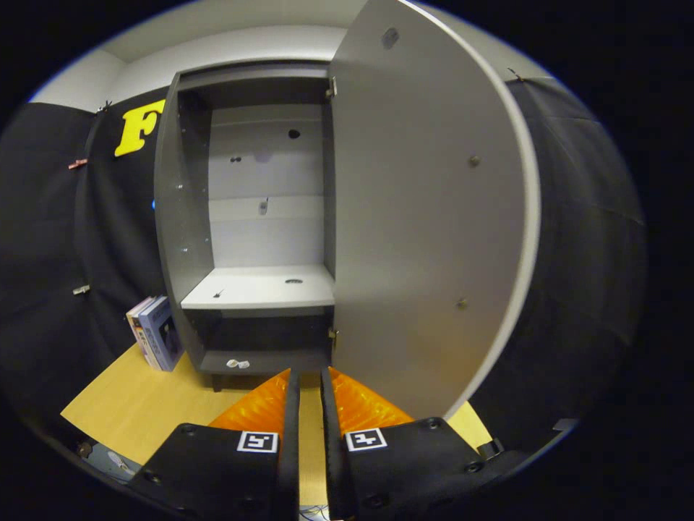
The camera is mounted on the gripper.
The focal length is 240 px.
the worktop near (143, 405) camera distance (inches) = 13
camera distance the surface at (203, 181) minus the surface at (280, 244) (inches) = -6
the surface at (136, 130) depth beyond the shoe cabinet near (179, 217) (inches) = 5
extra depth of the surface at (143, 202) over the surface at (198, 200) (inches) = 5
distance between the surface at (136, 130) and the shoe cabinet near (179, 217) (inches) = 29
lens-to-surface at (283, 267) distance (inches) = 27
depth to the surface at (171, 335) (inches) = 21
